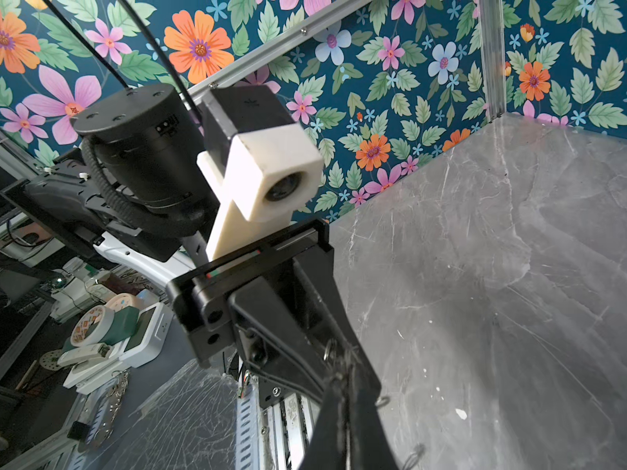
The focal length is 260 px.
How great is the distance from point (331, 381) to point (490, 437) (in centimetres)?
32.6

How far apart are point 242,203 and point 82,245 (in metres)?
0.387

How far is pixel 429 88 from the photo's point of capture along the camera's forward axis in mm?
656

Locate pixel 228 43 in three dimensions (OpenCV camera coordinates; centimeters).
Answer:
(-16.8, -36.3, 54.5)

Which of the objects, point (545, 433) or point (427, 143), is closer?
point (545, 433)

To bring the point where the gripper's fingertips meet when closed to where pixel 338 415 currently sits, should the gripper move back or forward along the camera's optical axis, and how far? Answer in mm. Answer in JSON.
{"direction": "back", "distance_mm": 25}

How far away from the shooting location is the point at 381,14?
55.9 centimetres

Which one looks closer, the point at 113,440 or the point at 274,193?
the point at 274,193

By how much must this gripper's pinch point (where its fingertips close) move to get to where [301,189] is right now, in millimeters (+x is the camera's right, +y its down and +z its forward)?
(-16, -67, 24)

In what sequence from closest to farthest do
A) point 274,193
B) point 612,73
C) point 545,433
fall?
point 274,193
point 545,433
point 612,73

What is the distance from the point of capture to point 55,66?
20.62 inches

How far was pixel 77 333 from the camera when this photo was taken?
72.5 centimetres

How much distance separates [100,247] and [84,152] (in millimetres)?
274

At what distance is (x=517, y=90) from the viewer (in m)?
0.616

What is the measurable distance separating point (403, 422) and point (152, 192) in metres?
0.368

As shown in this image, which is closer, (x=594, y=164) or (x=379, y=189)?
(x=594, y=164)

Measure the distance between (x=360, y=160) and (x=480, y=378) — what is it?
0.552 metres

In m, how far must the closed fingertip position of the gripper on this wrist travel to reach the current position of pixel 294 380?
0.065

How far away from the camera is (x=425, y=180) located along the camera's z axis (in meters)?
0.629

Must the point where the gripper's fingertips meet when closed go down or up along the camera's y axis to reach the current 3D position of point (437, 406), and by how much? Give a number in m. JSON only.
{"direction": "down", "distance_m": 0.158}

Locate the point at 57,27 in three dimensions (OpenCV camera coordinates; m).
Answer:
(-0.428, -0.330, 0.498)

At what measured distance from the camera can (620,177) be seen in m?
0.380

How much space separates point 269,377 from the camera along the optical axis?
16.1cm

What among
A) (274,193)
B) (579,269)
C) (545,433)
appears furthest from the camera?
(579,269)

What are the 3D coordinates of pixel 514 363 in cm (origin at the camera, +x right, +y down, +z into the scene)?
(25.5, 15.2, 30.8)

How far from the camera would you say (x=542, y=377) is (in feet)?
0.938

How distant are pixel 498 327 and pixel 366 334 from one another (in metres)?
0.197
